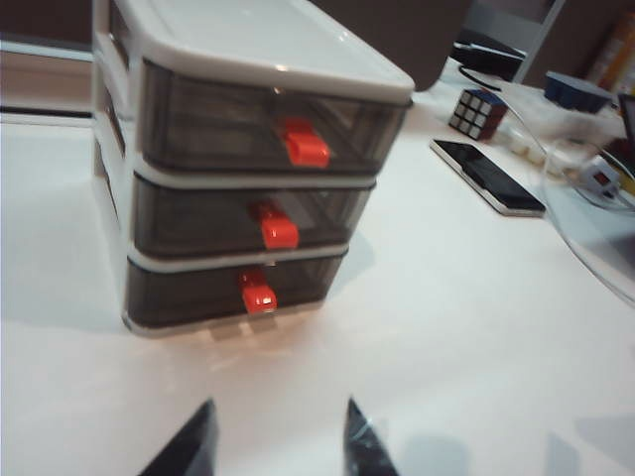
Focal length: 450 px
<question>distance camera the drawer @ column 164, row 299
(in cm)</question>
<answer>24.5 centimeters</answer>
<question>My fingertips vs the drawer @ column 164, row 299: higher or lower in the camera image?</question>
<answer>lower</answer>
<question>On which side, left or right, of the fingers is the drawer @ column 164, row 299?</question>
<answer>left</answer>
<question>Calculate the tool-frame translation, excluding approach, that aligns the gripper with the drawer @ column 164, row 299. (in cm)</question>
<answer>left: 8.0 centimeters and down: 6.9 centimeters</answer>
